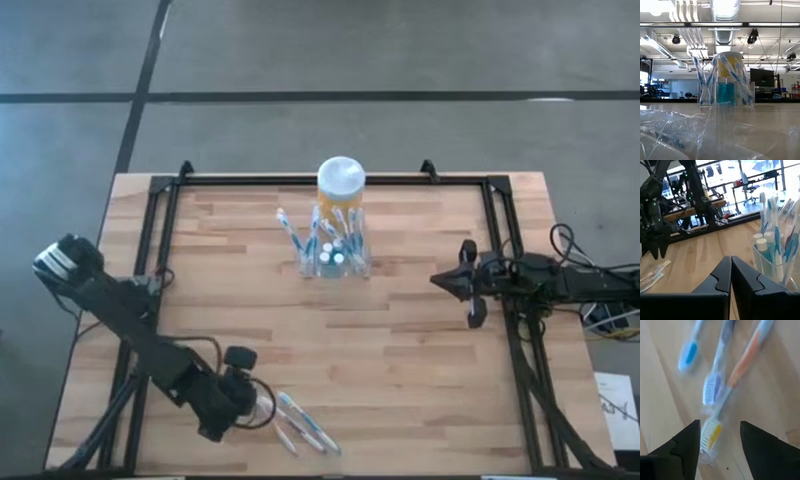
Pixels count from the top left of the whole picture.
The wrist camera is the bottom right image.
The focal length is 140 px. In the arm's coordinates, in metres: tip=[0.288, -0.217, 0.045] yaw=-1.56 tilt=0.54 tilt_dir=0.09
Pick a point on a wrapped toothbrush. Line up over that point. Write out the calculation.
Wrapped toothbrush: pixel (710, 436)
Spot straight below the gripper: (719, 427)
Offset right in the picture ≈ -0.009 m
Offset up in the picture ≈ -0.010 m
Picture right, in the arm's axes = (cos(yaw), sin(yaw)) = (cos(-1.56), sin(-1.56)) = (0.011, -1.000)
Picture up, in the arm's axes = (-sin(yaw), cos(yaw)) = (1.000, 0.011)
Move = offset right × picture right + offset up × picture up = -0.009 × (0.011, -1.000) + (-0.010) × (1.000, 0.011) = (-0.010, 0.009) m
Target = tip + move = (0.288, -0.217) + (-0.010, 0.009) = (0.278, -0.208) m
Distance to move = √((-0.010)² + 0.009²) = 0.013 m
Lined up before the move (within 0.02 m)? 0.013 < 0.02, so yes
